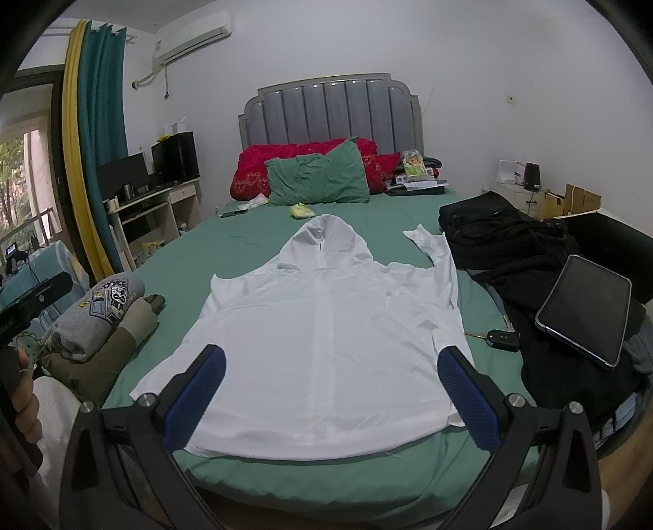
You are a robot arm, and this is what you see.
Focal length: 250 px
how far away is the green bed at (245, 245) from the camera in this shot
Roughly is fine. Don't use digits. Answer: Three feet.
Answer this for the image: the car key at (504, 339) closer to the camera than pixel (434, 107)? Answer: Yep.
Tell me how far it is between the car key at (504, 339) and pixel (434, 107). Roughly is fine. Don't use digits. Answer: Seven feet.
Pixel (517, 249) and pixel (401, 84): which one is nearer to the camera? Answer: Pixel (517, 249).
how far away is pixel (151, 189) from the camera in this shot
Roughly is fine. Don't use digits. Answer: Six feet.
